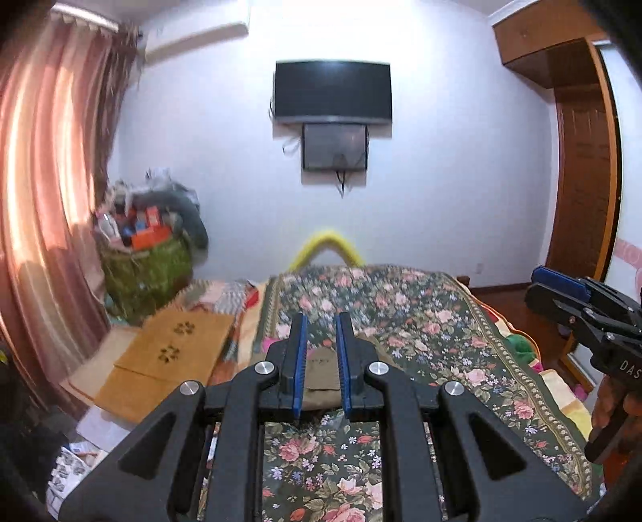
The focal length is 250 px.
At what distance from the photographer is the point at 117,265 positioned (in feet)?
3.925

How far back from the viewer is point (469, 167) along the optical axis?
4.895ft

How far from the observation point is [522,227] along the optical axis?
5.453ft

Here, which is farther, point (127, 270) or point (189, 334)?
point (127, 270)

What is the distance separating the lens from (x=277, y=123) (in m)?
1.394

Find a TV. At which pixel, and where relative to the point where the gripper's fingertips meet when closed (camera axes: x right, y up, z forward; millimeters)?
(332, 90), offset (64, 1060, 1123)

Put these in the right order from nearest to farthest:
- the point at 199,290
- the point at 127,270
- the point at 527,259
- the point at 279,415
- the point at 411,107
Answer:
the point at 279,415 < the point at 199,290 < the point at 127,270 < the point at 411,107 < the point at 527,259

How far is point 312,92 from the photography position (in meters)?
1.257

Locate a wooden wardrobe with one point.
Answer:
(582,180)

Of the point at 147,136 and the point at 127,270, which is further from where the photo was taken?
the point at 147,136

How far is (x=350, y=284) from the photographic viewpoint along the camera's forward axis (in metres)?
0.898

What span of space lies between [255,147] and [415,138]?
1061 millimetres

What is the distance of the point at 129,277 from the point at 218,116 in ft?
3.965

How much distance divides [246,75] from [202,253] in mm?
1315

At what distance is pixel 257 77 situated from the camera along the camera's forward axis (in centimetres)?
126.7

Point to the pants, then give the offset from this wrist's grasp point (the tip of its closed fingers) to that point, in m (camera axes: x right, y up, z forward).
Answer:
[321, 377], offset (-0.001, -0.210, 0.340)

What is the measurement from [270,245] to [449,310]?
4.113 ft

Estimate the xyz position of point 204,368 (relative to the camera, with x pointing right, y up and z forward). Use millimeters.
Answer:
(-330, -306, 587)

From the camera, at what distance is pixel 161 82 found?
3.949 ft

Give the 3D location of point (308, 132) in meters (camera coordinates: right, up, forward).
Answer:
(-0.080, 0.762, 1.349)
